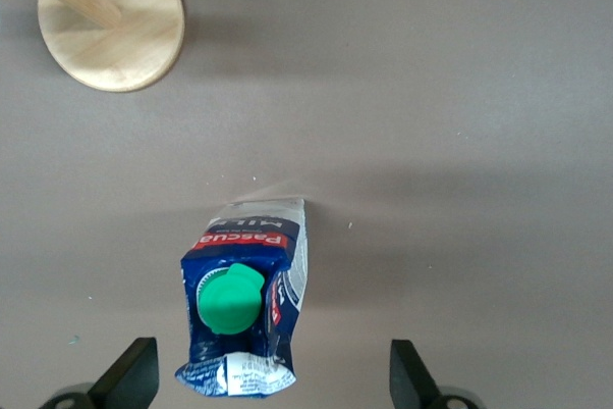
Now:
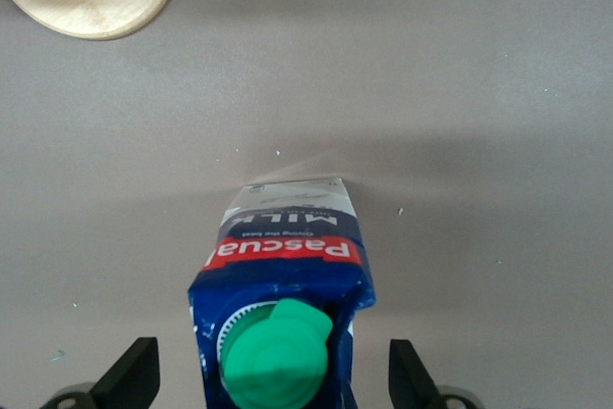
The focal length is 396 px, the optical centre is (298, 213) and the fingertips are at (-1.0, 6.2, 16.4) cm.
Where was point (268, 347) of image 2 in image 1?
[225, 291]
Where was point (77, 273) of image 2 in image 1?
[93, 271]
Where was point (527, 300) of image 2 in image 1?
[455, 299]
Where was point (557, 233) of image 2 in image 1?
[475, 244]
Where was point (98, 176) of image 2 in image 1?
[114, 195]
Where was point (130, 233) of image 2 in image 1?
[138, 239]
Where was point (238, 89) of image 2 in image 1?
[225, 130]
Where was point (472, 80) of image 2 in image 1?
[402, 125]
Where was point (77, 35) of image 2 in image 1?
[104, 89]
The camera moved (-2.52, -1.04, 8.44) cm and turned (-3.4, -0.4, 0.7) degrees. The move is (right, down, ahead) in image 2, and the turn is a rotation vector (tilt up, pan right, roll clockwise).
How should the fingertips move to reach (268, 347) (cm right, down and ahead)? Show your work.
Match in image 1: (225, 291)
Lens distortion: small
Corrected for the turn = (225, 291) rotated by (3.4, 0.4, -0.7) degrees = (229, 268)
Parallax in y = 268 - 347 = -79 px
Pixels from centre = 268 - 213 = 55 px
Depth = (focal length * move down - pixels from centre * move ahead) / parallax = (396 * (-1.04) - 55 * 8.44) / (-79) = (-411.84 - 464.2) / (-79) = -876.04 / (-79) = 11.1 cm
Right of the camera = (x - centre x) * depth / focal length = (268 - 298) * 11.1 / 396 = -0.8 cm
Down from the camera = (y - centre y) * depth / focal length = (347 - 213) * 11.1 / 396 = 3.8 cm
Offset = (right, down, depth) - fingertips = (-0.8, 3.8, 11.1) - (-1.0, 6.2, 16.4) = (0.2, -2.4, -5.3) cm
Would the fingertips close on that exact spot? no
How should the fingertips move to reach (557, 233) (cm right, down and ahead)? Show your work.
Match in image 1: (475, 244)
Lens distortion: small
Corrected for the turn = (475, 244) rotated by (3.4, 0.4, -0.7) degrees = (478, 218)
Parallax in x = 478 - 557 = -79 px
Pixels from centre = 478 - 298 = 180 px
Depth = (focal length * move right - pixels from centre * move ahead) / parallax = (396 * (-2.52) - 180 * 8.44) / (-79) = (-997.92 - 1519.2) / (-79) = -2517.12 / (-79) = 31.9 cm
Right of the camera: about 21.1 cm
Down from the camera: about 1.6 cm
Offset = (right, down, depth) - fingertips = (21.1, 1.6, 31.9) - (-1.0, 6.2, 16.4) = (22.1, -4.6, 15.5) cm
Would the fingertips close on that exact spot? no
